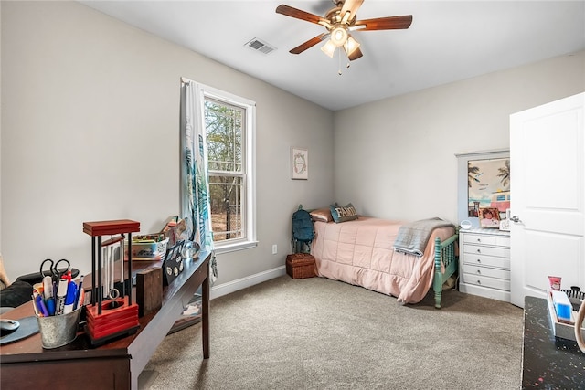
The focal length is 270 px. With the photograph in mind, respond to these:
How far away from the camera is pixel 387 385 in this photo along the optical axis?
167 centimetres

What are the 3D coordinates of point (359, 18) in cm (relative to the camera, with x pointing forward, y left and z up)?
(228, -56, 147)

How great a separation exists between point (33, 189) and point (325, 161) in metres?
3.74

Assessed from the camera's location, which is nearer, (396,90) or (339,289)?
(339,289)

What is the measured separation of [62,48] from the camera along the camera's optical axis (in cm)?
199

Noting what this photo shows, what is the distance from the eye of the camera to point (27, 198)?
6.03 ft

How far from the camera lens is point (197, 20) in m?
2.31

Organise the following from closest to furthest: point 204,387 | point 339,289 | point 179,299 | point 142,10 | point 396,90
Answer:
point 179,299
point 204,387
point 142,10
point 339,289
point 396,90

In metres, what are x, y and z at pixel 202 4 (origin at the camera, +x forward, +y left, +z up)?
(2.10, 0.69, 1.47)

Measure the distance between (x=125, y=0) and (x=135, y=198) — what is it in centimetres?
154

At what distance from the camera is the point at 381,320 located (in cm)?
252

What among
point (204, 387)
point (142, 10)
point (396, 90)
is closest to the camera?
point (204, 387)

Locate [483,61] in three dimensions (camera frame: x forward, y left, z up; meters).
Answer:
(3.03, -2.12, 1.48)

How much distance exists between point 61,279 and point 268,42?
256 centimetres

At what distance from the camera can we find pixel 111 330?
0.79 metres

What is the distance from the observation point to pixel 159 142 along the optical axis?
2568 millimetres

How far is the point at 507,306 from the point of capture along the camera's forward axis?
2781 mm

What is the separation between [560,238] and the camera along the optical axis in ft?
8.13

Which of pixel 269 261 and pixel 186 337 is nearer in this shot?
pixel 186 337

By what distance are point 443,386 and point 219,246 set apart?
2.38 metres

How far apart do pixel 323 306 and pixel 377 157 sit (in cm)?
256

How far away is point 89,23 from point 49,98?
2.27 ft

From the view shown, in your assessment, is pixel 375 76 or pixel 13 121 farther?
pixel 375 76
